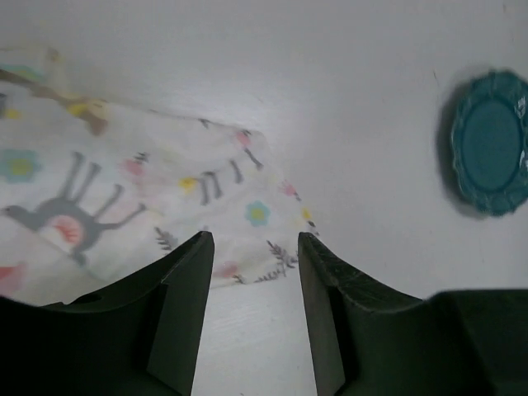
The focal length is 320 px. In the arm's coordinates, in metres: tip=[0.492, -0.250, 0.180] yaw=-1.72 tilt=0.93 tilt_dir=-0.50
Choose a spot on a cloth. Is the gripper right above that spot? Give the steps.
Cloth: pixel (109, 185)
Where the gripper would land: (188, 214)
Error right in the image ≈ -0.065 m
Error up in the image ≈ 0.028 m
Image right, in the arm's axes = (cos(yaw), sin(yaw)) = (cos(-1.72), sin(-1.72)) = (-0.149, -0.989)
Image up, in the arm's axes = (-sin(yaw), cos(yaw)) = (0.989, -0.149)
Move = error right × image right + error up × image up = -0.065 × (-0.149, -0.989) + 0.028 × (0.989, -0.149) = (0.037, 0.060) m
Target = tip + move = (0.492, -0.250) + (0.037, 0.060) = (0.529, -0.190) m
Distance to move = √(0.037² + 0.060²) = 0.070 m
Lined up (within 0.02 m)? 0.070 ≥ 0.02, so no
